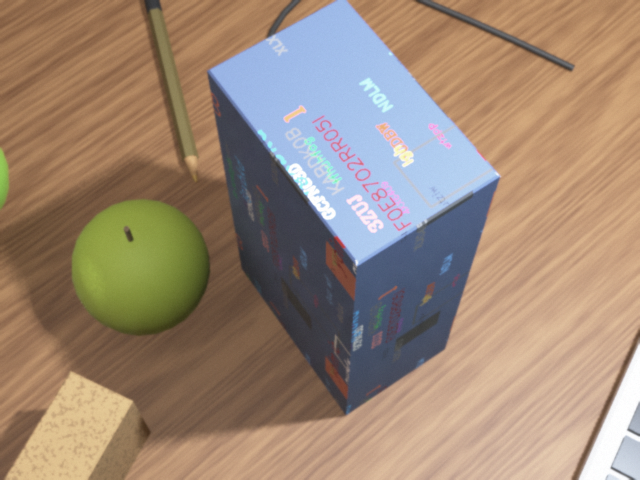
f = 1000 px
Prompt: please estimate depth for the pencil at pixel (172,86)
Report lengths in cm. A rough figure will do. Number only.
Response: 52

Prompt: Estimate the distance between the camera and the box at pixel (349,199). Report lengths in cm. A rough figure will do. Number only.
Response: 31

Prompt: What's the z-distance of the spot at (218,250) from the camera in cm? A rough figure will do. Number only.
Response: 49

